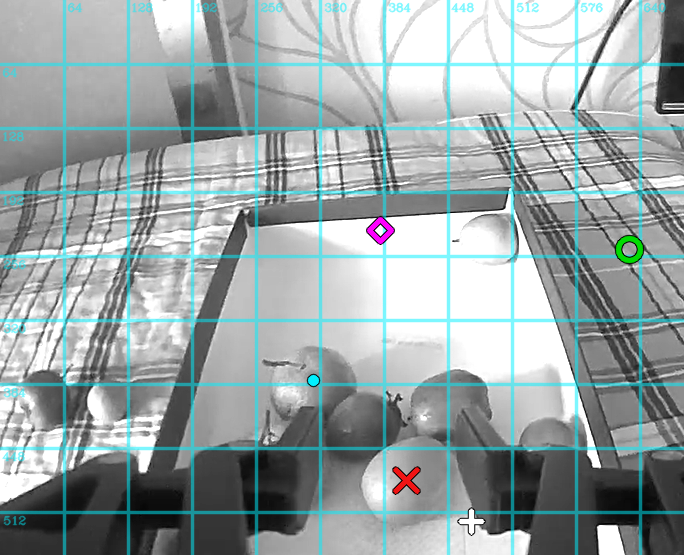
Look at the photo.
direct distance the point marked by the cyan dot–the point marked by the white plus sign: 9 centimeters
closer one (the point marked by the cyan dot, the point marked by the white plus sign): the point marked by the white plus sign
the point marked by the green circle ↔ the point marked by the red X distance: 23 centimeters
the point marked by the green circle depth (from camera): 35 centimeters
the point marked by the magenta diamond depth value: 37 centimeters
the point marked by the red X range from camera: 21 centimeters
